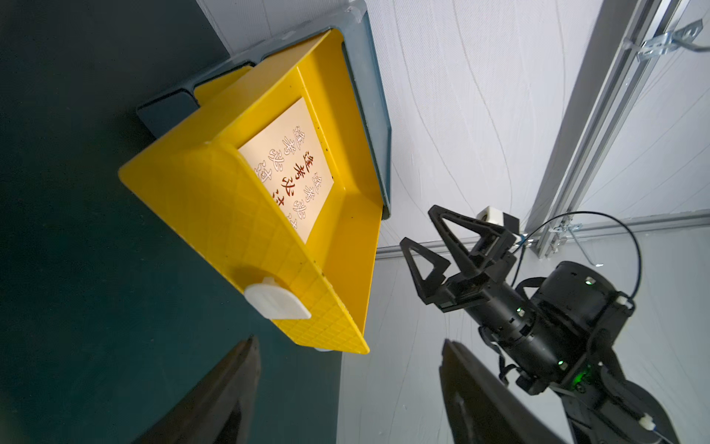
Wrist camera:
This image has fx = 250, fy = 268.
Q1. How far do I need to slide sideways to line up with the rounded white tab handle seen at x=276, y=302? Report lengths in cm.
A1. left: 4.2

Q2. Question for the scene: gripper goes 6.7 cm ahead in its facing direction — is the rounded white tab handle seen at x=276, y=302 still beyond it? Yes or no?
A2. No

